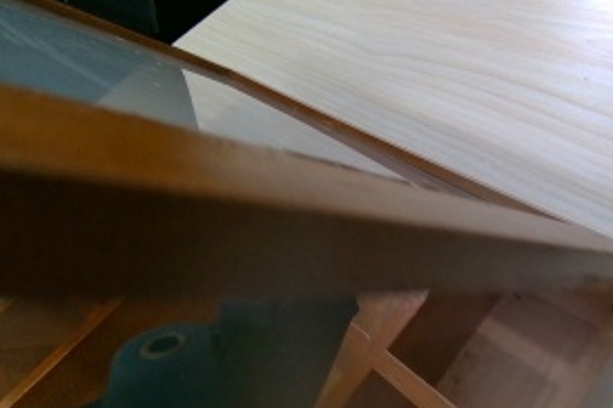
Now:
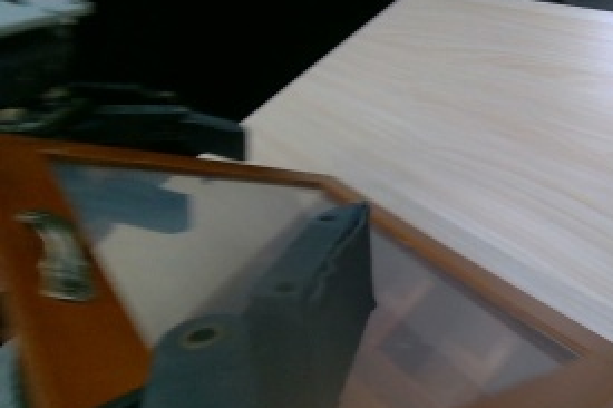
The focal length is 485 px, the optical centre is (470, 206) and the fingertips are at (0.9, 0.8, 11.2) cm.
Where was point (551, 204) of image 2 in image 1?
[519, 101]
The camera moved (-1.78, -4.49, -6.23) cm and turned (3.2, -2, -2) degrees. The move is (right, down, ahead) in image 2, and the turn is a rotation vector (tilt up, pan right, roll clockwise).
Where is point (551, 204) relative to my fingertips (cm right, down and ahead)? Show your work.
In image 1: (519, 101)
Lens distortion: small
With the camera's turn undone = (519, 101) rotated by (-3.2, 2, 2) degrees = (539, 131)
Shift in y = 131 - 204 = -73 px
Pixels from centre = 131 - 206 = -75 px
Depth = (focal length * move down - pixels from centre * move ahead) / shift = (485 * (-4.49) - (-75) * (-6.23)) / (-73) = (-2177.65 - 467.25) / (-73) = -2644.9 / (-73) = 36.2 cm
Right of the camera = (x - centre x) * depth / focal length = (551 - 470) * 36.2 / 485 = 6.0 cm
Down from the camera = (y - centre y) * depth / focal length = (204 - 206) * 36.2 / 485 = -0.1 cm
Offset = (right, down, depth) - fingertips = (6.0, -0.1, 36.2) - (0.9, 0.8, 11.2) = (5.1, -0.9, 25.0) cm
Would the fingertips close on that exact spot? no
